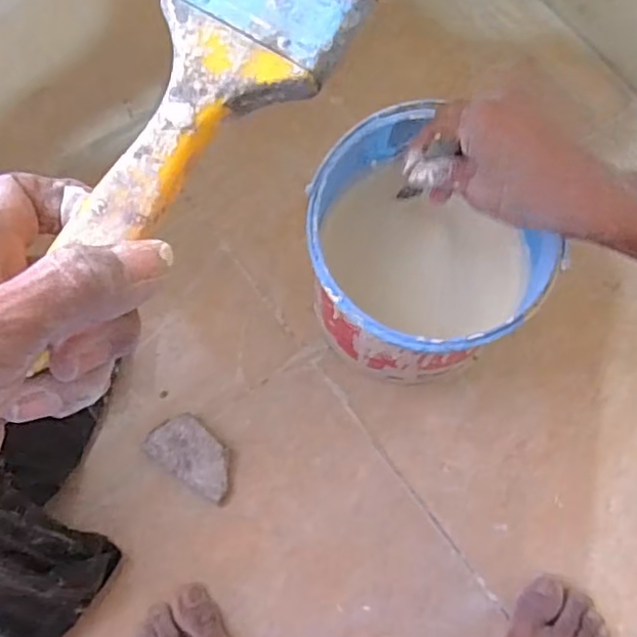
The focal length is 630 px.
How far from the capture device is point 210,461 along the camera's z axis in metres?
0.564

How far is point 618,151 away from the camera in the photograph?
0.678 m

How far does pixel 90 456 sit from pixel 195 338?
145 mm

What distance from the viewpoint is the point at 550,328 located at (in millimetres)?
618

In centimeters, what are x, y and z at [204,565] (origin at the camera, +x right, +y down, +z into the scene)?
(-10.3, 22.4, 56.9)

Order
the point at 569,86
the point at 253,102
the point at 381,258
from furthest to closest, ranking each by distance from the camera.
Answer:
the point at 569,86
the point at 381,258
the point at 253,102

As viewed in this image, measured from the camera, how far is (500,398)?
1.978ft

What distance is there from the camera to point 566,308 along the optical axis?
621 millimetres

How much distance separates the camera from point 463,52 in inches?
27.93

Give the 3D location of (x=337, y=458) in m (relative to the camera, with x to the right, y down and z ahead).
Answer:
(0.018, 0.131, 0.588)

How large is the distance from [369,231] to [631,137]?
33.5 cm

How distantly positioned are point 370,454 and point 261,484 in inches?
4.14

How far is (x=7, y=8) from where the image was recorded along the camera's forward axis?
1.549ft

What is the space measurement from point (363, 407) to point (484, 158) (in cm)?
29.9

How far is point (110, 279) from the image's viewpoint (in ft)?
0.567

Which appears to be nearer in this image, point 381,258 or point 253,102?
point 253,102

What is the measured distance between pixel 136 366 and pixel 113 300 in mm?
450

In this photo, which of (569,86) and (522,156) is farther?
(569,86)

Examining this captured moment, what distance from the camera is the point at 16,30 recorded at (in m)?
0.489

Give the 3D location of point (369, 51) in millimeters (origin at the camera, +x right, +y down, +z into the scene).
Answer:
(57, -301, 710)

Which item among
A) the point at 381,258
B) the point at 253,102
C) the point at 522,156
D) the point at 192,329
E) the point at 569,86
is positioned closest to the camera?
the point at 253,102

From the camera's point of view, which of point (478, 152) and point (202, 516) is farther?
point (202, 516)

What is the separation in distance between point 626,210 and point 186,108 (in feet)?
0.779
